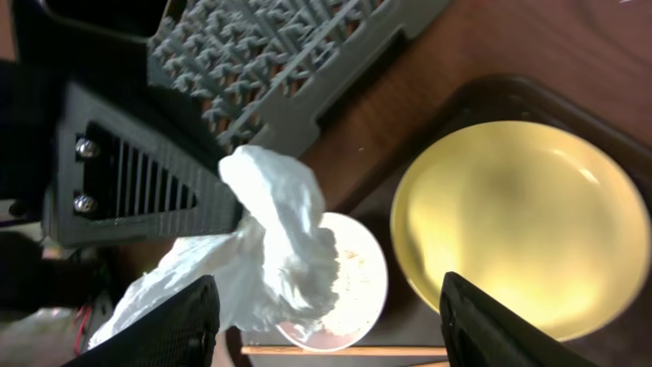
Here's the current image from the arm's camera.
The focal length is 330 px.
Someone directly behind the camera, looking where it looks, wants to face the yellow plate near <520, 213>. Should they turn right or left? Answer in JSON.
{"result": "right"}
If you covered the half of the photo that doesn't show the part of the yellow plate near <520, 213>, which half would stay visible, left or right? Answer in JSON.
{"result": "right"}
